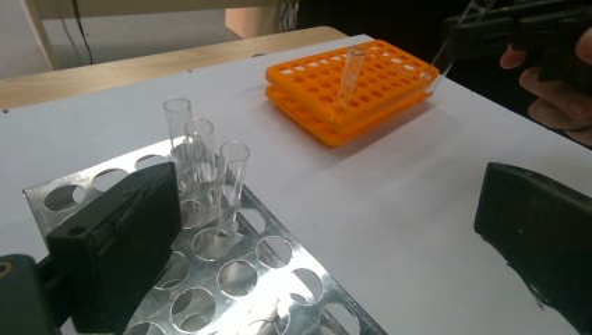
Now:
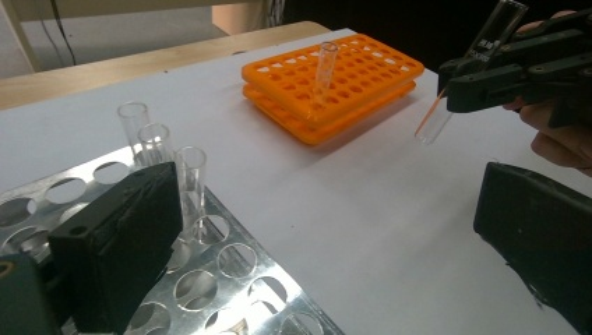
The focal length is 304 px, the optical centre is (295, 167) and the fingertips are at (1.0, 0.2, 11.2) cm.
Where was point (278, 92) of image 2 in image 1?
[302, 94]
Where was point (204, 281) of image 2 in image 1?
[242, 270]
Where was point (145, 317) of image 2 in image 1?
[185, 303]
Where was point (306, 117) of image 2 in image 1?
[329, 119]
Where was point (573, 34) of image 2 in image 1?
out of view
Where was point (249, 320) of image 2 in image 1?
[282, 310]
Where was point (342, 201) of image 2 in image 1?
[363, 202]
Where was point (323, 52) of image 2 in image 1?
[349, 56]
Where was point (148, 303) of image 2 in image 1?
[193, 288]
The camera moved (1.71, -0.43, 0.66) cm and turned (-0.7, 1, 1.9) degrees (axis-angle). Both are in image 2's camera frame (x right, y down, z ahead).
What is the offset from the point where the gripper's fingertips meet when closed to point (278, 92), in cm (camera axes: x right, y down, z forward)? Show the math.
Same point in image 1: (302, 94)
Lens distortion: small
Without the rotation = (302, 94) rotated by (0.7, -1, -1.9) degrees = (294, 90)
Parallax in x = 294 - 278 = 16 px
Pixels from centre = 294 - 295 = -1 px
Depth = (focal length * move right - pixels from centre * move ahead) / parallax = (304 * 1.71 - (-1) * 0.66) / 16 = (519.84 - (-0.66)) / 16 = 520.5 / 16 = 32.5 cm
Right of the camera = (x - centre x) * depth / focal length = (278 - 295) * 32.5 / 304 = -1.8 cm
Down from the camera = (y - centre y) * depth / focal length = (92 - 167) * 32.5 / 304 = -8.0 cm
Offset = (right, down, depth) - fingertips = (-1.8, -8.0, 32.5) - (1.0, 0.2, 11.2) = (-2.8, -8.2, 21.3) cm
If I closed now, would that point be between the fingertips? no
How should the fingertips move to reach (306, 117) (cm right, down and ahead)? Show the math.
Same point in image 1: (329, 119)
Lens distortion: small
Without the rotation = (329, 119) rotated by (0.7, -1, -1.9) degrees = (322, 114)
Parallax in x = 322 - 306 = 16 px
Pixels from centre = 322 - 295 = 27 px
Depth = (focal length * move right - pixels from centre * move ahead) / parallax = (304 * 1.71 - 27 * 0.66) / 16 = (519.84 - 17.82) / 16 = 502.02 / 16 = 31.4 cm
Right of the camera = (x - centre x) * depth / focal length = (306 - 295) * 31.4 / 304 = 1.1 cm
Down from the camera = (y - centre y) * depth / focal length = (117 - 167) * 31.4 / 304 = -5.2 cm
Offset = (right, down, depth) - fingertips = (1.1, -5.2, 31.4) - (1.0, 0.2, 11.2) = (0.1, -5.4, 20.2) cm
If I closed now, would that point be between the fingertips? no
